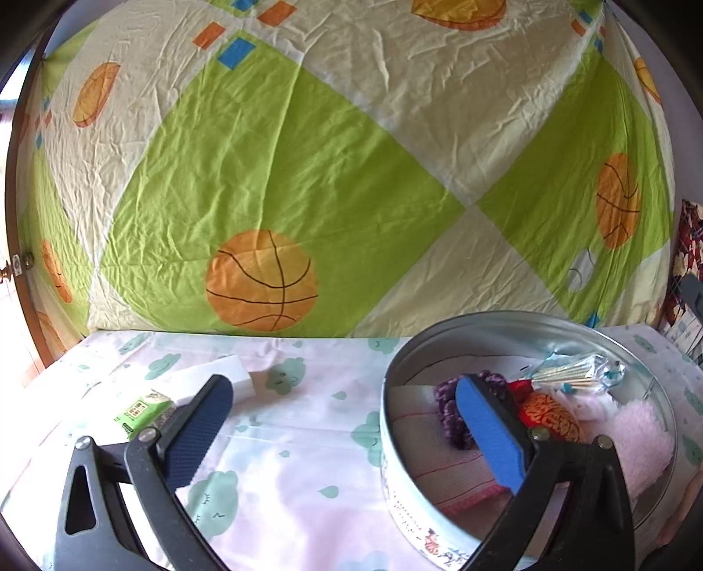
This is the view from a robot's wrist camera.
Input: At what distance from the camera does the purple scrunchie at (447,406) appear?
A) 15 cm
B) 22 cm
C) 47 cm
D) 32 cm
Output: A)
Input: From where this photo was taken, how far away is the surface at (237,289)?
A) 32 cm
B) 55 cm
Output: A)
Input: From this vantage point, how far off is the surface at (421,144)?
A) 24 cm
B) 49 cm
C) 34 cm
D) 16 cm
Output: A)
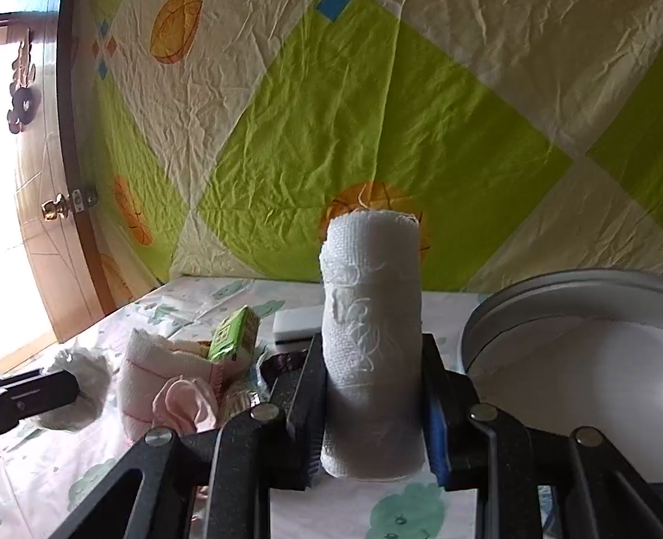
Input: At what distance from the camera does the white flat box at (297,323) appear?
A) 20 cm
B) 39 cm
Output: B)
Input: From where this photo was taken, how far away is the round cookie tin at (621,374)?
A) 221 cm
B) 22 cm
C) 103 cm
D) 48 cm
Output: B)
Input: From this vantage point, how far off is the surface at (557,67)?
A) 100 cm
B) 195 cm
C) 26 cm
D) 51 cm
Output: C)
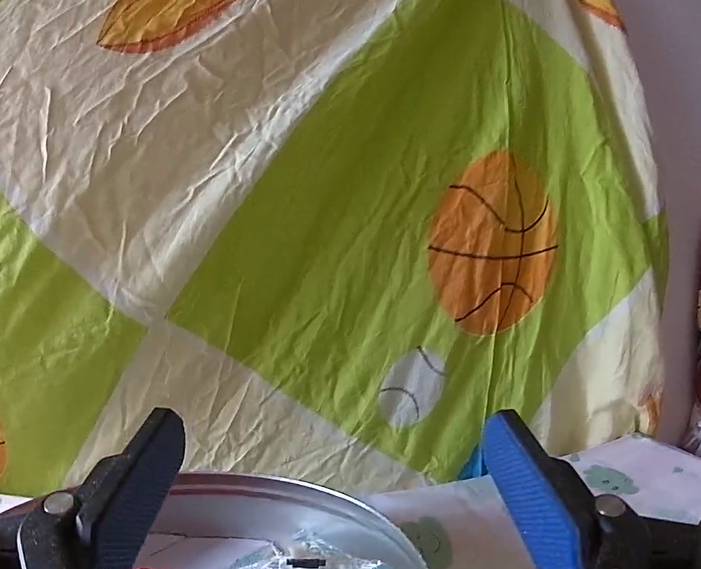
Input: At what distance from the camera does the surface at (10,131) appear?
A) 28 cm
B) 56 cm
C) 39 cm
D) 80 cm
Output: A)
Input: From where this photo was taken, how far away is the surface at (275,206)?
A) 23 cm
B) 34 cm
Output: B)
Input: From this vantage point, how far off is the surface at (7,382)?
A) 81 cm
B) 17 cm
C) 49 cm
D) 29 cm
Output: D)
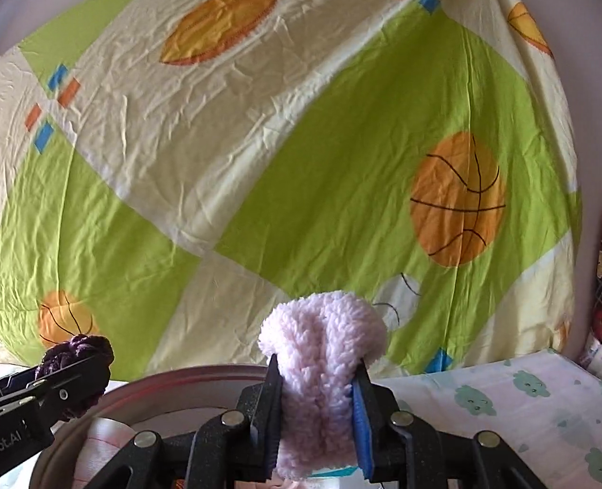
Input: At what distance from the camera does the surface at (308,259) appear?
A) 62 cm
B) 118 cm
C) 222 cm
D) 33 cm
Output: D)
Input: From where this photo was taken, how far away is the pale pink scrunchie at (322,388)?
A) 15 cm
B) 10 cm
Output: B)
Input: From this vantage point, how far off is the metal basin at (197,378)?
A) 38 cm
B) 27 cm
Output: B)
